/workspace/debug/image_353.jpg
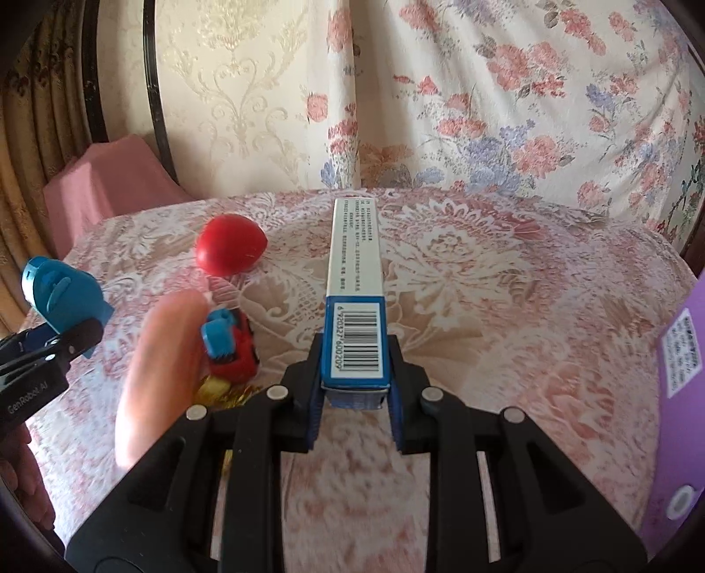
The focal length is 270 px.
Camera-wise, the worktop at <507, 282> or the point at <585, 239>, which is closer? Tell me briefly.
The worktop at <507, 282>, I think.
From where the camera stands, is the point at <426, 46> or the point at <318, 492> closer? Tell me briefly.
That's the point at <318, 492>.
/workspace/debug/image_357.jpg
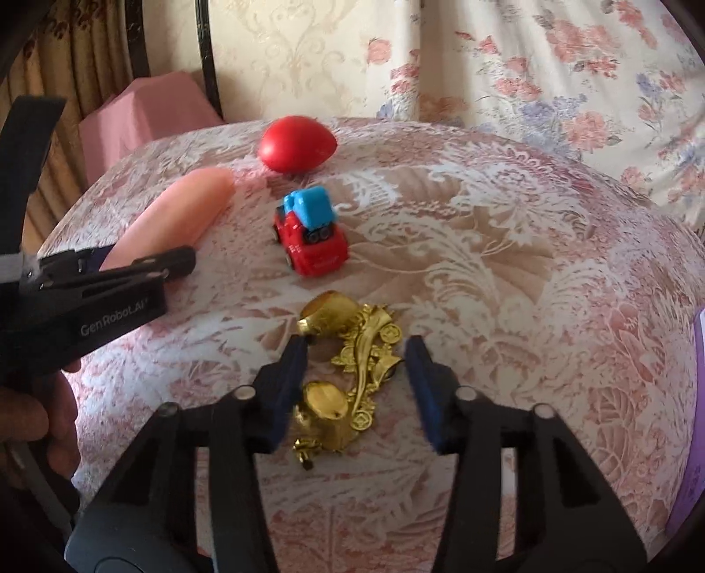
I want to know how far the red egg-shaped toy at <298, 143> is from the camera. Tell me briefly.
Estimated at 196 millimeters.
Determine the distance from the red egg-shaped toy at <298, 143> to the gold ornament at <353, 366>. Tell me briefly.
Estimated: 172 millimeters.
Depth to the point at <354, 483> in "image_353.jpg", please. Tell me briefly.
Depth: 117 millimeters.
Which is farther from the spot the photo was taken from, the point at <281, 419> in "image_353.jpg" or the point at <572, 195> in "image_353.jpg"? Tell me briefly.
The point at <572, 195> in "image_353.jpg", by depth.
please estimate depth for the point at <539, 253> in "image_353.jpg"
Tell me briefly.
It's 258 millimeters away.
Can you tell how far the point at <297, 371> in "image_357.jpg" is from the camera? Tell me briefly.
Looks like 97 millimeters.
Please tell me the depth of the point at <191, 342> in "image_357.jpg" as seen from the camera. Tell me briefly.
I'd estimate 126 millimeters.
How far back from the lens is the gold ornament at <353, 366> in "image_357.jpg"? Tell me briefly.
Close to 118 millimeters.
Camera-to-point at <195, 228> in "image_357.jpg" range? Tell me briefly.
Maybe 164 millimeters.
